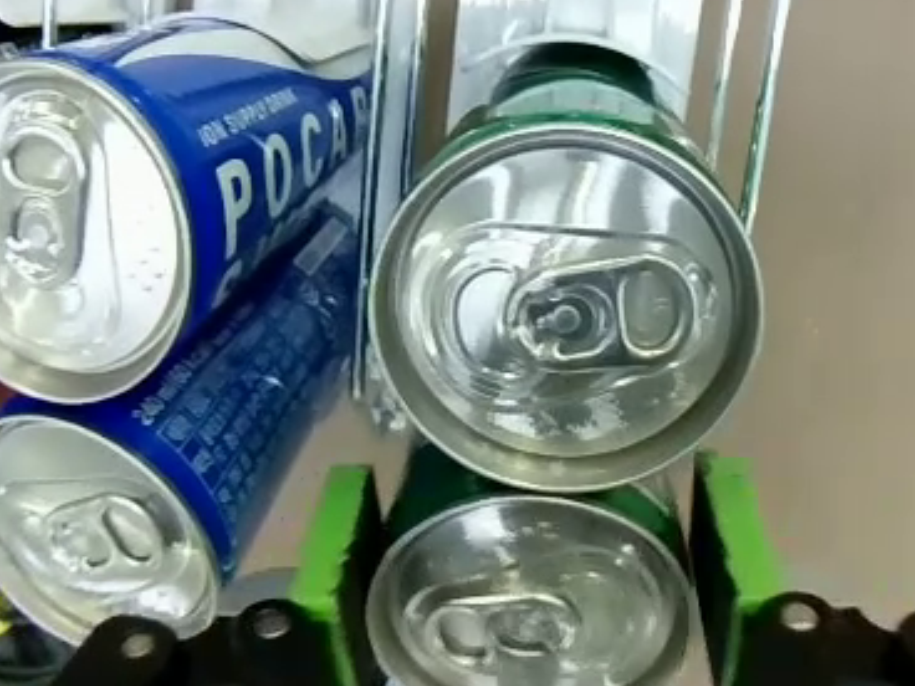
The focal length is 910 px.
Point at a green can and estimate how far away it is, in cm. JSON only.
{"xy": [568, 311], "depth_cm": 11.5}
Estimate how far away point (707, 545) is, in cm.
12.4
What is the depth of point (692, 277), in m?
0.115
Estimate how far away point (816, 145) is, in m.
0.253
